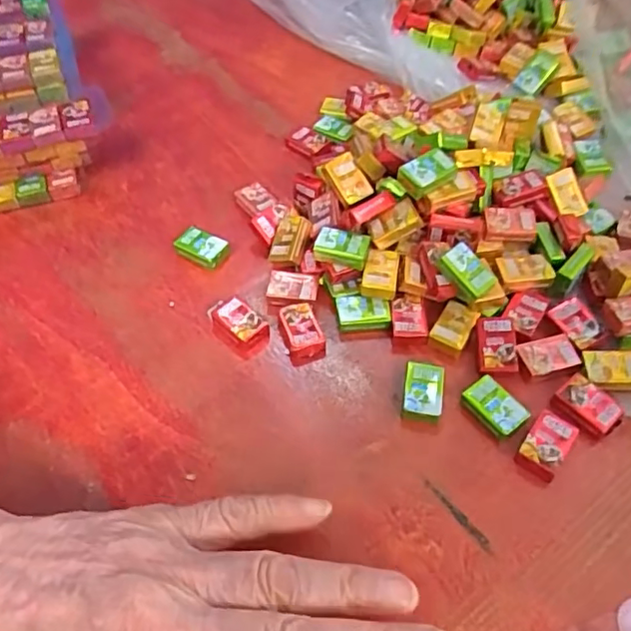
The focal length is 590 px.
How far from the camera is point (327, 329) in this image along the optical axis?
28.6 cm

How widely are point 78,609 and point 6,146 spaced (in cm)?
25.5

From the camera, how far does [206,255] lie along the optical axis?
308mm

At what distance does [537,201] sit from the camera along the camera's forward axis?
30.4 cm

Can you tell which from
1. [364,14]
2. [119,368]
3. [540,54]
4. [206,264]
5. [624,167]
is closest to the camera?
[119,368]

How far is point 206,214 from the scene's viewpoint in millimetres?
340

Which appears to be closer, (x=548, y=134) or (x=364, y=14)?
(x=548, y=134)

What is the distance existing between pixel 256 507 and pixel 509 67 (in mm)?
330

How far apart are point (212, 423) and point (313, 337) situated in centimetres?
6.0

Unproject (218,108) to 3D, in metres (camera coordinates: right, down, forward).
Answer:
(-0.067, -0.142, 0.402)

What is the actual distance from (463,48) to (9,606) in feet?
1.359

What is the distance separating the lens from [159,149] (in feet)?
1.215

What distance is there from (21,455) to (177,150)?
0.209m

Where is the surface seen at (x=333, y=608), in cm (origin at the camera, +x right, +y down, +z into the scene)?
(0.6, 9.3, 18.5)

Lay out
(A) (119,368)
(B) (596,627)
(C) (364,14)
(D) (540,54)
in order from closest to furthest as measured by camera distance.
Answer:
1. (B) (596,627)
2. (A) (119,368)
3. (D) (540,54)
4. (C) (364,14)

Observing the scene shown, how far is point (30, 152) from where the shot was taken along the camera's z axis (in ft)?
1.084

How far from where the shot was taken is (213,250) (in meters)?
0.308

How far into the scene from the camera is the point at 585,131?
358 millimetres

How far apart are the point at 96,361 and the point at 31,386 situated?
1.17 inches

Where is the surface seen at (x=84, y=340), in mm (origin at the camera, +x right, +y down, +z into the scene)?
(-111, 12, 282)

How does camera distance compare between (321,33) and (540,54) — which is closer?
(540,54)

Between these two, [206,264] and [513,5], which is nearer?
[206,264]

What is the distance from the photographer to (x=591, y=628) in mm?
202
